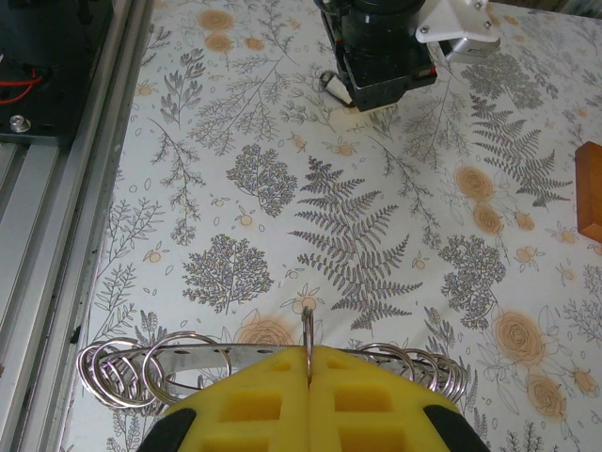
[request] Distance from camera: which is greater, the spot at pixel [342, 196] or the spot at pixel [229, 330]?
[reply] The spot at pixel [342, 196].
[request] Is the distance from the camera to the spot at pixel [352, 327] greater than the distance to the spot at pixel [333, 397]? Yes or no?
[reply] Yes.
[request] does the spot at pixel [134, 262] sit further than 100 mm away from the lens
Yes or no?
[reply] Yes.
[request] I'd like the distance from the camera to the spot at pixel [136, 137]. (in millimeters)
[reply] Around 311 mm.
[request] The spot at pixel [265, 236] — depth (millimeters)?
[reply] Around 285 mm.
[request] What is the Euclidean distance between the spot at pixel [352, 327] and the spot at pixel [265, 236] (millimeters)?
[reply] Around 93 mm.
[request] Please give distance of the spot at pixel [333, 397] from the spot at pixel [342, 196]. (in millimeters)
[reply] Around 258 mm.
